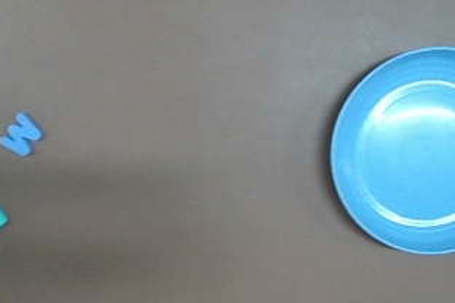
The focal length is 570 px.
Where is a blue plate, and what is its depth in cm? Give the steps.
Location: (436, 142)
Opposite edges: (436, 48), (436, 252)
Size in the image = 252 - 48 = 204 px
True size ≈ 19.6 cm
Distance from the camera = focal length × true size / size in the image = 570 × 19.6 / 204 = 54.8 cm
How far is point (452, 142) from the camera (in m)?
0.551
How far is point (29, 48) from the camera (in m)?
0.560
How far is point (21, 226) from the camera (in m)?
0.585
